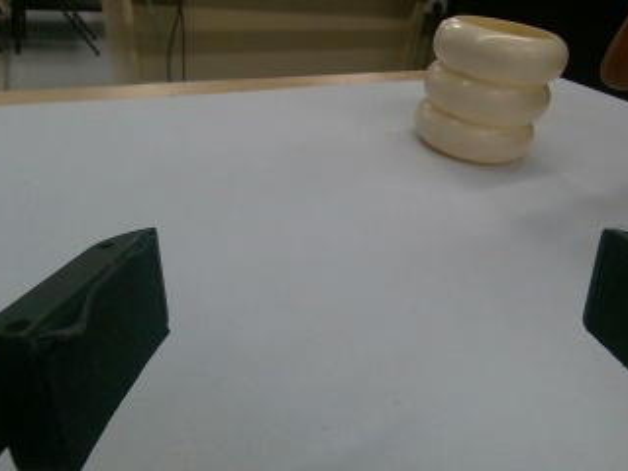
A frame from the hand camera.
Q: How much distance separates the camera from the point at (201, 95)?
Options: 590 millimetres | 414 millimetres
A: 414 millimetres
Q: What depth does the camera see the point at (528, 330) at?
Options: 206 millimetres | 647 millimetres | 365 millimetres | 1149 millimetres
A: 206 millimetres
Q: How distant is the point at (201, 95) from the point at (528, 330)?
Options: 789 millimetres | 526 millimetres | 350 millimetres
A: 350 millimetres
